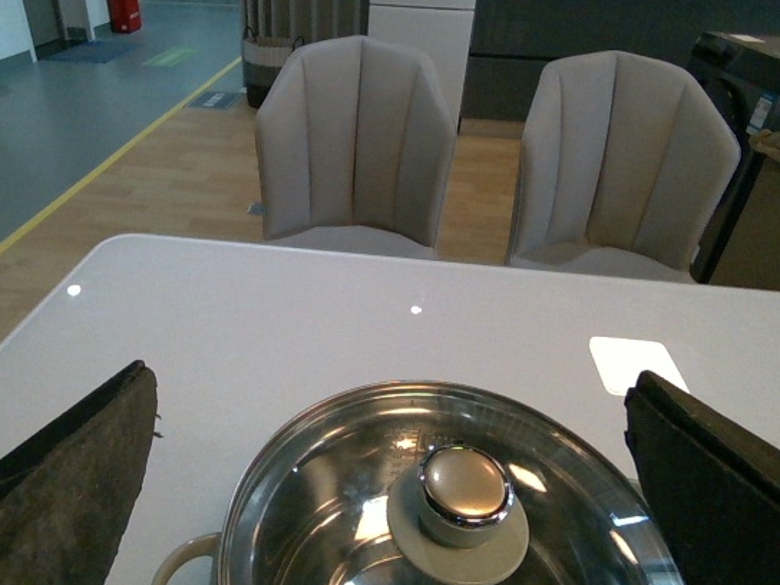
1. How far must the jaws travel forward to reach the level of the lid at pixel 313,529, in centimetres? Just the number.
15.2
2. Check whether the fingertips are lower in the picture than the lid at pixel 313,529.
no
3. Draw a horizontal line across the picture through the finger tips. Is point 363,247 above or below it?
above
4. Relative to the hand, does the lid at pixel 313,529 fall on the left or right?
left
